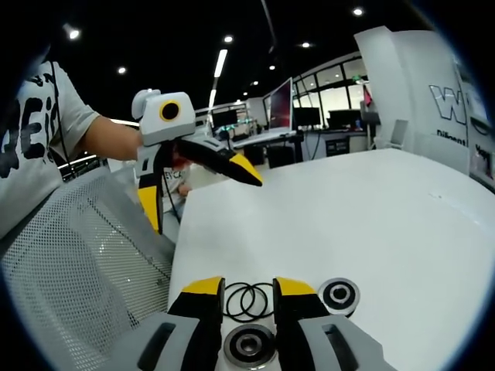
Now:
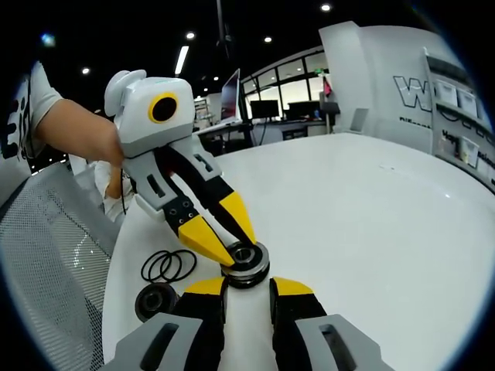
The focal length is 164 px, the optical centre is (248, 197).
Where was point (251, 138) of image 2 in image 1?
[302, 150]
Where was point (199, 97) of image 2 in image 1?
[238, 100]
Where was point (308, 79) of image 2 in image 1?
[348, 87]
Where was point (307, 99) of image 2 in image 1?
[347, 107]
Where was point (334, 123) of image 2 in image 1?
[375, 134]
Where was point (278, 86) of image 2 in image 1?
[317, 93]
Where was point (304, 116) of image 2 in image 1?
[345, 125]
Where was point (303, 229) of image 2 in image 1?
[376, 264]
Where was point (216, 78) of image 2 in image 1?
[255, 82]
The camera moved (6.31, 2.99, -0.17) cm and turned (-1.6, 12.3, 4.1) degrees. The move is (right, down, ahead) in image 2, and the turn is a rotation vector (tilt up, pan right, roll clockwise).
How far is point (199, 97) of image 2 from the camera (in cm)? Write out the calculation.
Same point in image 1: (238, 100)
Lens distortion: too large to triangulate
Depth ≈ 407.6 cm
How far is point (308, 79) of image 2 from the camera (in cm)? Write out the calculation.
Same point in image 1: (348, 87)
Lens distortion: too large to triangulate
Depth ≈ 259.1 cm
